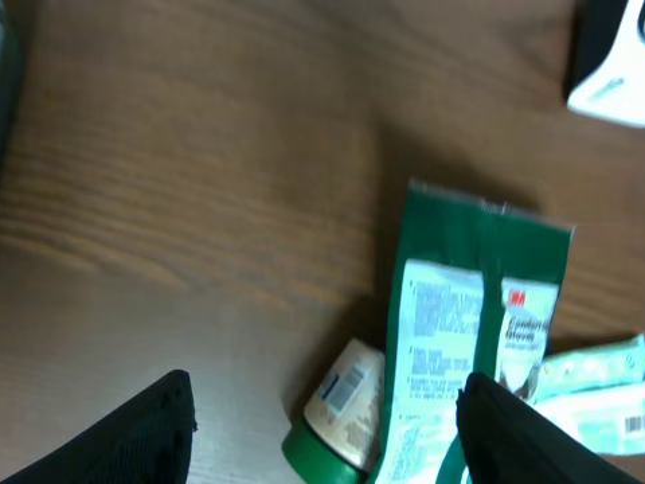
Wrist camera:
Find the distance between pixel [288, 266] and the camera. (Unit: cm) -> approximately 31.1cm
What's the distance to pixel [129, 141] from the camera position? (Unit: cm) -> approximately 30.4cm
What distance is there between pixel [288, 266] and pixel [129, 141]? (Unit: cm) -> approximately 14.1cm
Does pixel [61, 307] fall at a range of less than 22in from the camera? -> yes
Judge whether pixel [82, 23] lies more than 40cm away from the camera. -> no
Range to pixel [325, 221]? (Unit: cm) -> approximately 31.7cm
